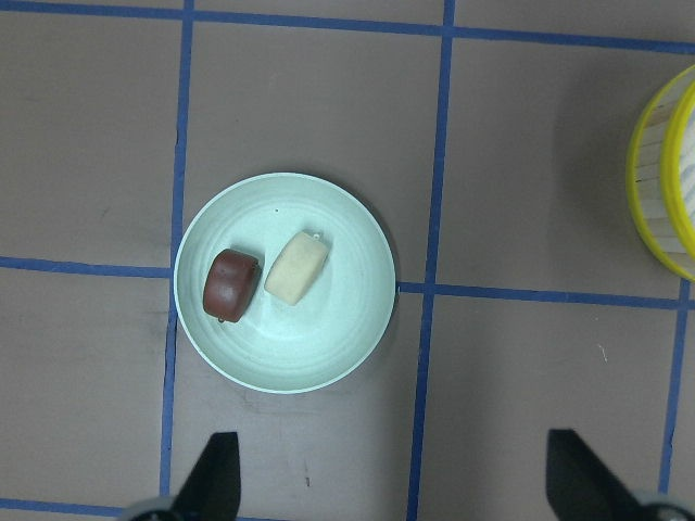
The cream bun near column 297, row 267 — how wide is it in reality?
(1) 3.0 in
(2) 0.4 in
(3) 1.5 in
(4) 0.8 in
(3)

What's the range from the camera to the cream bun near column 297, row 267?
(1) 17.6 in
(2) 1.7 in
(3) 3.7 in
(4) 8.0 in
(1)

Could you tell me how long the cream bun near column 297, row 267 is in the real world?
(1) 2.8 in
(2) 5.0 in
(1)

